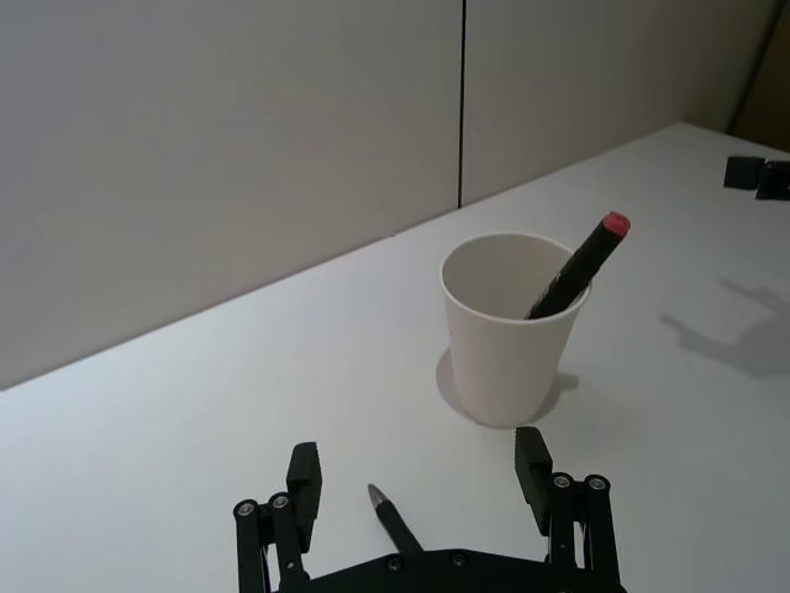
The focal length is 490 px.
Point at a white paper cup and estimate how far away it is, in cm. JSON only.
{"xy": [509, 331], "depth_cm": 29.6}
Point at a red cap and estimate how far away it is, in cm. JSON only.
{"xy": [616, 224], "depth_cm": 26.6}
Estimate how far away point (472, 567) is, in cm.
11.9
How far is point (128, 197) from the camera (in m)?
0.39
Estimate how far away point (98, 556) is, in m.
0.31
